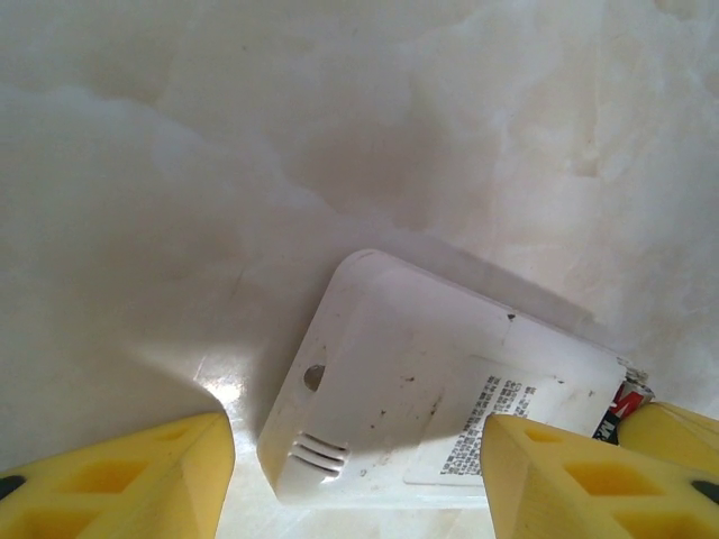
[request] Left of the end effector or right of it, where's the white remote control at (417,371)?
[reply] Right!
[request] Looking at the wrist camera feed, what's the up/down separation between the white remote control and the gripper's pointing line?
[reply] About 1.6 cm up.
